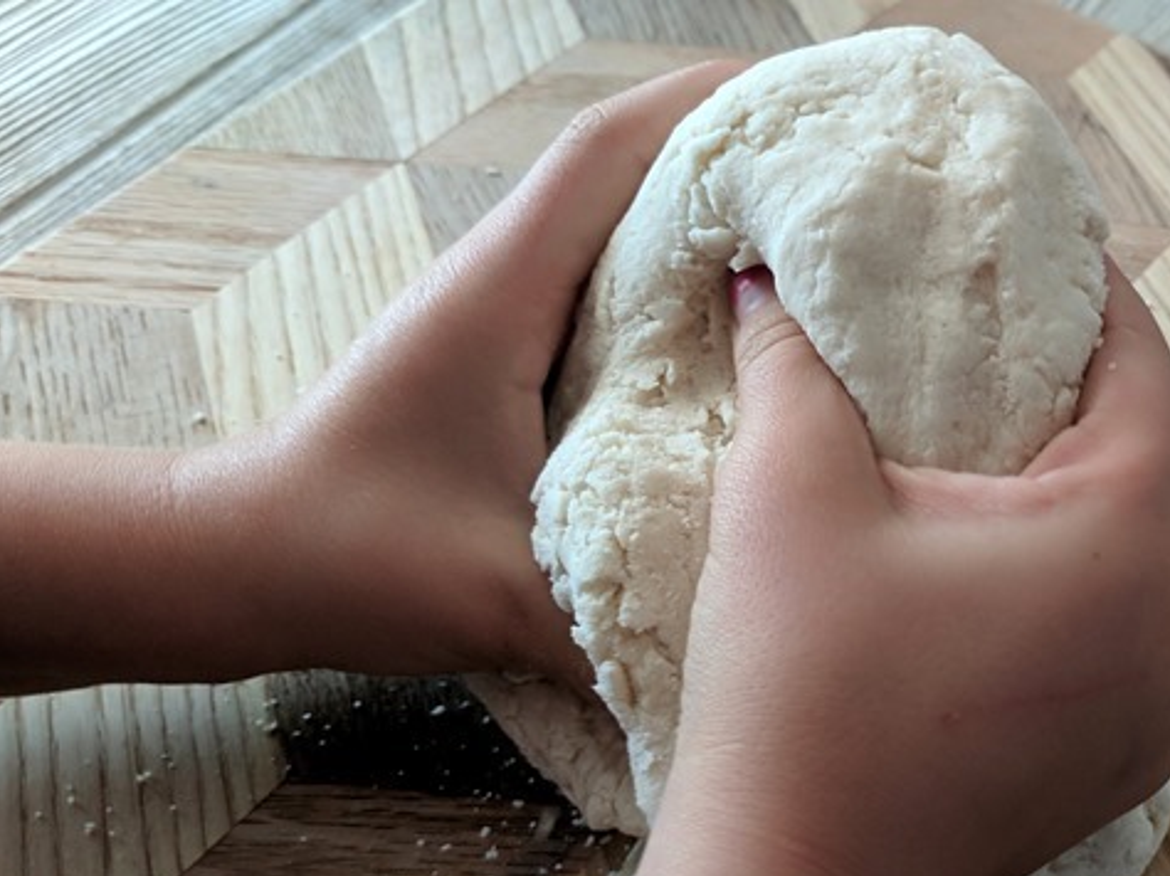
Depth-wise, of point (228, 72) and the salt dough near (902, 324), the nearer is the salt dough near (902, 324).
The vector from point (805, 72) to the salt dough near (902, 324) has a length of 5.2 cm.
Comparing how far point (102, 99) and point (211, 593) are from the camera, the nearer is point (211, 593).
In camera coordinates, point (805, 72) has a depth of 40.4 cm.
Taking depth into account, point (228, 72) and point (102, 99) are 3.1 cm apart.
